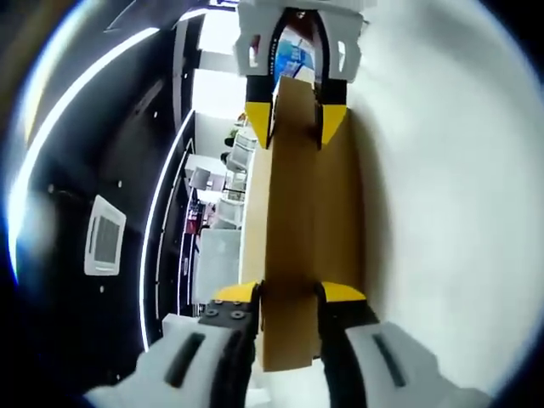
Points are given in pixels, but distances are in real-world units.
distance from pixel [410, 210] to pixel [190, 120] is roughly 238.6 in
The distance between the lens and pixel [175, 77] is 111.5 in.
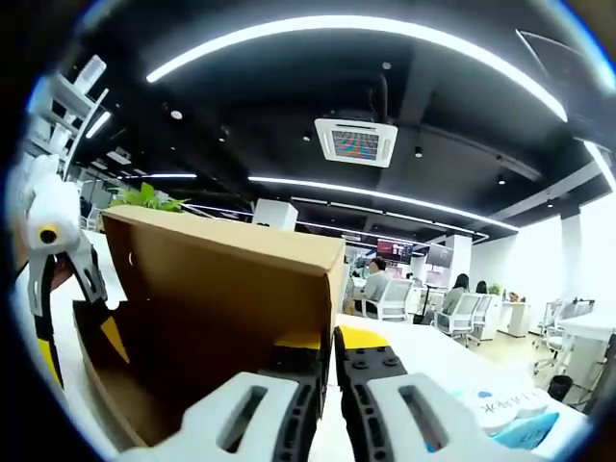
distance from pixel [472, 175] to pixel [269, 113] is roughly 130.7 in
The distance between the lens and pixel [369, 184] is 147.8 in.
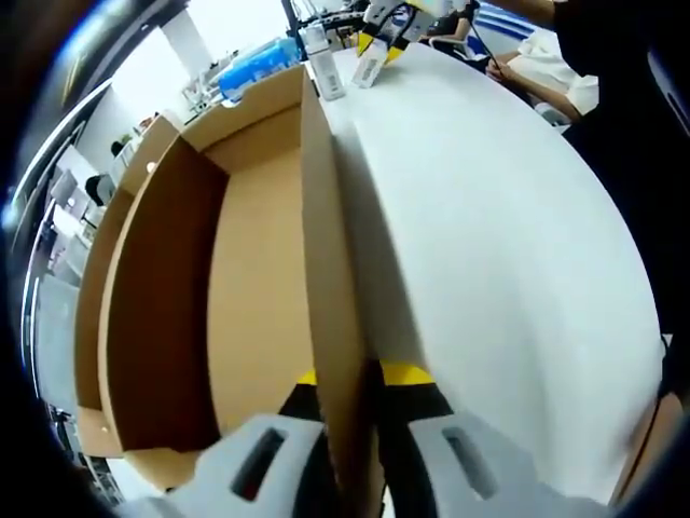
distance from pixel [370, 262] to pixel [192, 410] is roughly 7.7 in
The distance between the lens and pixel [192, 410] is 4.7 in.
